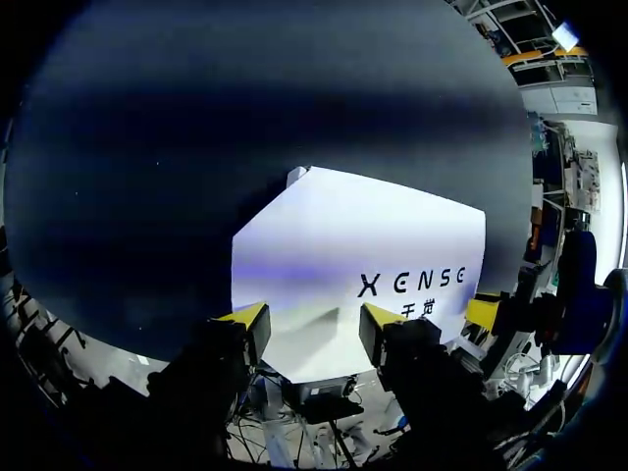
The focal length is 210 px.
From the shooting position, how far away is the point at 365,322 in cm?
10.6

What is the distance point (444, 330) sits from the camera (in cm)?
15.2

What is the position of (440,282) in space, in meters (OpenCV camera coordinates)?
(0.100, 0.042, 0.142)

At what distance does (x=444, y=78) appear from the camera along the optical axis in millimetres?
171

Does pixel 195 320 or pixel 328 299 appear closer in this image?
pixel 328 299

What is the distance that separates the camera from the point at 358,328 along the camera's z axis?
0.118 metres

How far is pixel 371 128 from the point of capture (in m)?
0.154

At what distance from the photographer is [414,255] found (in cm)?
12.9

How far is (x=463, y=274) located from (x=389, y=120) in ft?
0.513

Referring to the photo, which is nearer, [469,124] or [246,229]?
[246,229]

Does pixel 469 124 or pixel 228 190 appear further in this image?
pixel 469 124

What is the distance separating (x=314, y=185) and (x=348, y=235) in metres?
0.033

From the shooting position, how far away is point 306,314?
107 mm

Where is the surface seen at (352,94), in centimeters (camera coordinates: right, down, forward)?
(3.1, -11.3, 14.4)

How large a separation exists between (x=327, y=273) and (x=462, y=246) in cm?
13.1

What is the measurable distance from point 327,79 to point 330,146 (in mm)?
60

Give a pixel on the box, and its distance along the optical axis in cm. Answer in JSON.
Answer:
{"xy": [363, 246], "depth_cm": 11.5}

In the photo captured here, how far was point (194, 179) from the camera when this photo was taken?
12.2 centimetres
